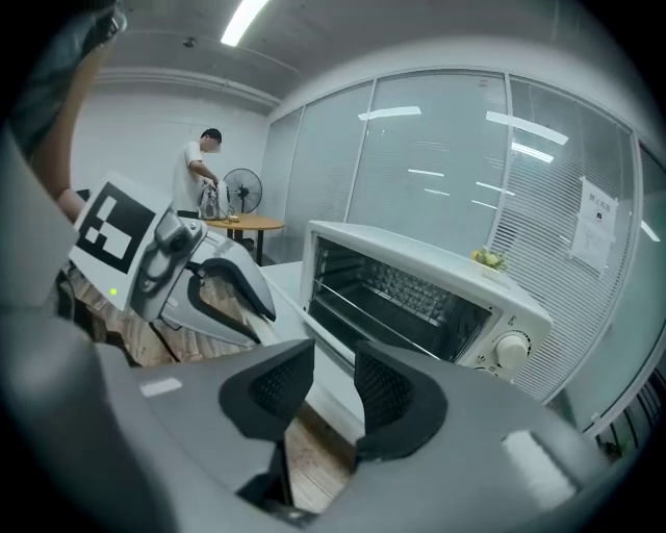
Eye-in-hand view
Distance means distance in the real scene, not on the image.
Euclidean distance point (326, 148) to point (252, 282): 1.807 m
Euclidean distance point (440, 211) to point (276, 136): 2.742 m
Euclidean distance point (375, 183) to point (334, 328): 1.183 m
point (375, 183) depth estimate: 1.168 m
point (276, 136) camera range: 2.117 m
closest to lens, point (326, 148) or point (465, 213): Point (465, 213)
